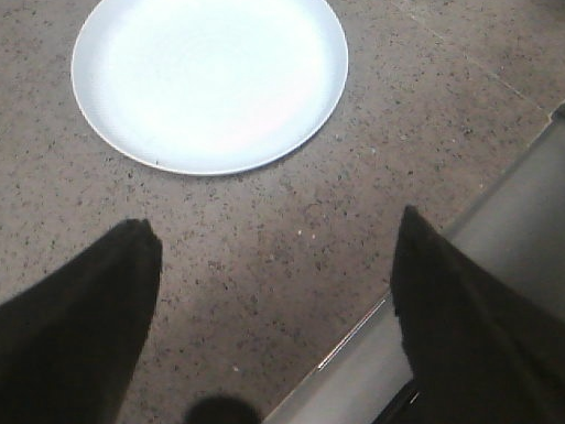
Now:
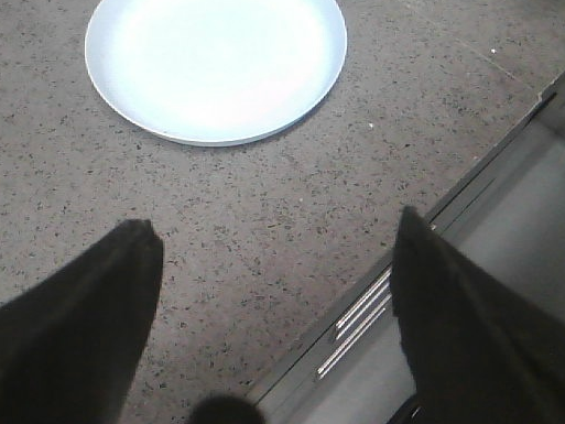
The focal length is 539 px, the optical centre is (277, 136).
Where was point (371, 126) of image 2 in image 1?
[373, 151]
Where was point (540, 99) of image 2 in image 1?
[550, 121]
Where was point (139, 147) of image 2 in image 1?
[130, 175]
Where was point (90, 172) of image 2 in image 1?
[80, 203]
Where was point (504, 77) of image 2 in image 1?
[513, 97]
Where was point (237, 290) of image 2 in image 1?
[233, 333]
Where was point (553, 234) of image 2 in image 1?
[555, 220]
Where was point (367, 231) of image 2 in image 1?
[368, 267]
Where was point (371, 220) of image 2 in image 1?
[372, 255]
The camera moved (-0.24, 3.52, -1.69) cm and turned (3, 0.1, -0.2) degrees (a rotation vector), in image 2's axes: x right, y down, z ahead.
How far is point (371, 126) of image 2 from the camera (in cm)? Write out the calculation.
In image 1: (373, 151)
Lens distortion: small
With the camera's turn undone = (373, 151) rotated by (-3, -0.1, 0.2) degrees = (372, 180)
Disparity in y = 180 - 126 = 54 px
Pixels from centre = 180 - 136 = 44 px
Depth = (focal length * move down - pixels from centre * move ahead) / disparity = (539 * 3.52 - 44 * (-1.69)) / 54 = (1897.28 - (-74.36)) / 54 = 1971.64 / 54 = 36.5 cm
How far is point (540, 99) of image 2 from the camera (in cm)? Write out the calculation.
In image 1: (550, 121)
Lens distortion: small
With the camera's turn undone = (550, 121) rotated by (-3, -0.1, 0.2) degrees = (549, 150)
Disparity in y = 150 - 99 = 51 px
Pixels from centre = 150 - 136 = 14 px
Depth = (focal length * move down - pixels from centre * move ahead) / disparity = (539 * 3.52 - 14 * (-1.69)) / 51 = (1897.28 - (-23.66)) / 51 = 1920.94 / 51 = 37.7 cm
